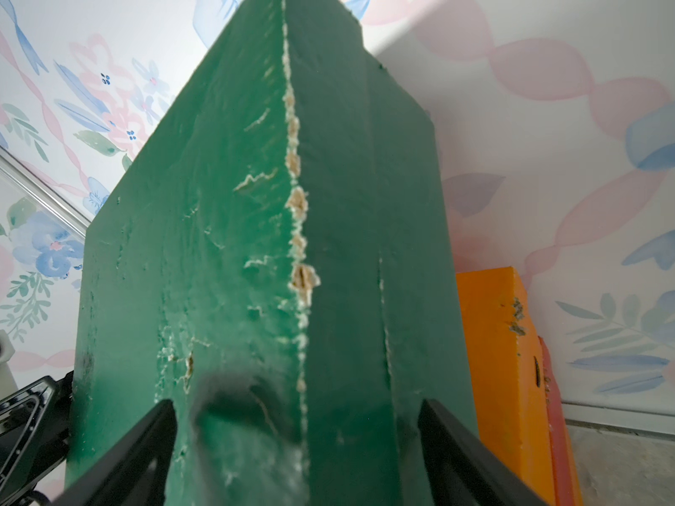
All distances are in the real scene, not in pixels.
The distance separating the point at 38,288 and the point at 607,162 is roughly 92.1 cm.
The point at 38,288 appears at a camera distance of 54.1 cm.
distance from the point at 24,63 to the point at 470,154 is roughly 62.4 cm
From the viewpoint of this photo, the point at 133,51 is 31.6 cm away.
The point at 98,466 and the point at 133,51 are 42.1 cm apart.
